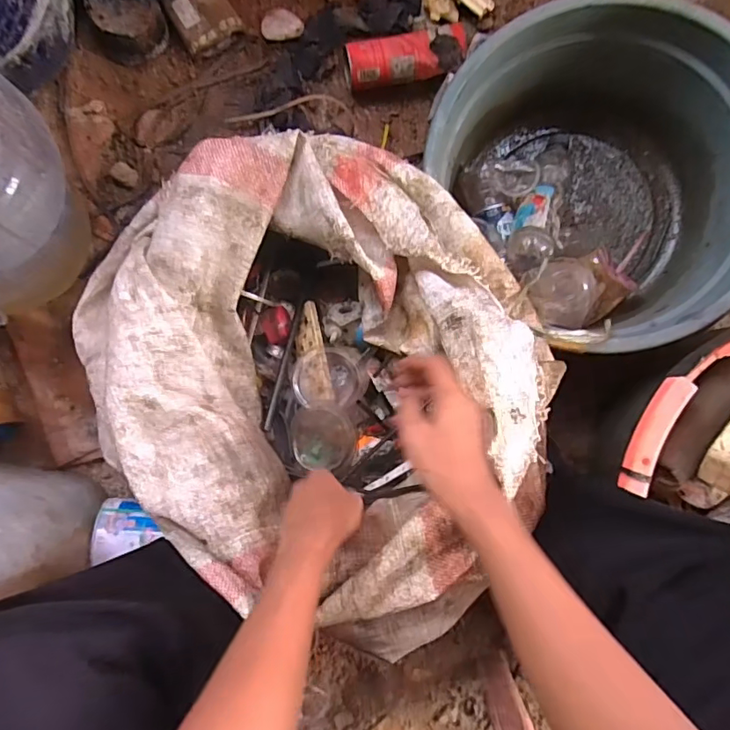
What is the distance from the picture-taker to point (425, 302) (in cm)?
60.9

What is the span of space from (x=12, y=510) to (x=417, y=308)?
50.8 cm

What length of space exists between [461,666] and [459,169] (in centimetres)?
78.5

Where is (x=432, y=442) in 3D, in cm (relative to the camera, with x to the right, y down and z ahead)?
(5.1, 6.0, 39.6)

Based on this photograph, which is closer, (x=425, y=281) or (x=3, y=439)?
(x=425, y=281)

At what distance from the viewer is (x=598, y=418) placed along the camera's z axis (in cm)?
79.4

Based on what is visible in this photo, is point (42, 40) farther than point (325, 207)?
Yes

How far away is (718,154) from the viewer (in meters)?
0.718

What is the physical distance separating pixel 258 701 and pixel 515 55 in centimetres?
75.4

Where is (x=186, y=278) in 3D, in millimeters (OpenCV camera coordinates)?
(-200, -97, 578)

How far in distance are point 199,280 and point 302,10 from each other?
0.604m

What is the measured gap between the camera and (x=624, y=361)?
2.493ft

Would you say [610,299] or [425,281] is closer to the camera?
[425,281]

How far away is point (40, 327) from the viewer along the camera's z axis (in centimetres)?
77.7

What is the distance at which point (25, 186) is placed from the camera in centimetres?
53.7

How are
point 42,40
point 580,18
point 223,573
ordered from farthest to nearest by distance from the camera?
1. point 42,40
2. point 580,18
3. point 223,573

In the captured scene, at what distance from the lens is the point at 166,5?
0.839m

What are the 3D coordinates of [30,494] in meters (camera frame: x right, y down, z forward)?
(-0.408, 0.158, 0.631)

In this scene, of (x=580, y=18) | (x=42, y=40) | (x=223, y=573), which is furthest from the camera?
(x=42, y=40)

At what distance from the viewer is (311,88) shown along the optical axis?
2.856ft

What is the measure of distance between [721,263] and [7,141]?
842 millimetres

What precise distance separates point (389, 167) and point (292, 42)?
40.4 centimetres

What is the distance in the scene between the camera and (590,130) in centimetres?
85.7
